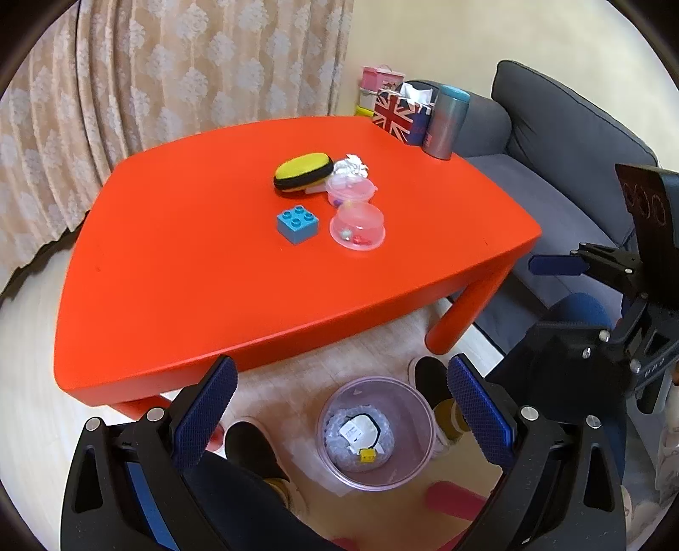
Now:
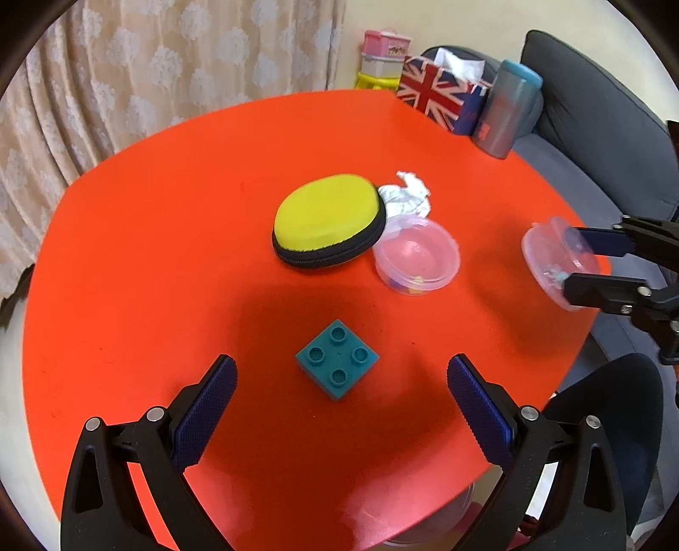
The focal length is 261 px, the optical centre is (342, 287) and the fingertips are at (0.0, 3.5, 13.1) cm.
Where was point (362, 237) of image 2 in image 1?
[316, 172]
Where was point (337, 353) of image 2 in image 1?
[297, 214]
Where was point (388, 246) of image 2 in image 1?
[335, 187]
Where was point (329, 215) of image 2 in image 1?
[302, 164]
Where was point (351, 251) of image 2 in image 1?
[310, 178]
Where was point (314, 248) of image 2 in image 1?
[292, 176]
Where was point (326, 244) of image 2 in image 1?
[298, 174]
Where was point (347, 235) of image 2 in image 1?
[308, 170]
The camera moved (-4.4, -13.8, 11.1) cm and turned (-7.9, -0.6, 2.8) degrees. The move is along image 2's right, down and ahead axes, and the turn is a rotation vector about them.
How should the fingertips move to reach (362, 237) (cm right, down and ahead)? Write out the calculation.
Match in image 1: (316, 172)
Lens distortion: too large to triangulate
Estimated depth ≈ 14.3 cm
Right of the camera = (x - centre x) · depth / focal length = (362 - 342) · 14.3 / 261 = 1.1 cm
Down from the camera = (y - centre y) · depth / focal length = (237 - 287) · 14.3 / 261 = -2.7 cm
Offset = (right, down, depth) - fingertips = (1.1, -2.7, 14.3) - (0.0, 3.5, 13.1) = (1.1, -6.2, 1.2) cm
Between the fingers? no
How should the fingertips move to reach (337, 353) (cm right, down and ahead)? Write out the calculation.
Match in image 1: (297, 214)
Lens distortion: small
Without the rotation = (297, 214) rotated by (7.9, 0.6, -2.8) degrees = (293, 176)
Disparity in y = 176 - 353 = -177 px
Pixels from centre = 176 - 287 = -111 px
Depth = (focal length · move down - pixels from centre · move ahead) / disparity = (261 · (-13.8) - (-111) · 11.1) / (-177) = (-3601.8 - (-1232.1)) / (-177) = -2369.7 / (-177) = 13.4 cm
Right of the camera = (x - centre x) · depth / focal length = (337 - 342) · 13.4 / 261 = -0.3 cm
Down from the camera = (y - centre y) · depth / focal length = (353 - 287) · 13.4 / 261 = 3.4 cm
Offset = (right, down, depth) - fingertips = (-0.3, 3.4, 13.4) - (0.0, 3.5, 13.1) = (-0.3, -0.1, 0.3) cm
Between the fingers? yes
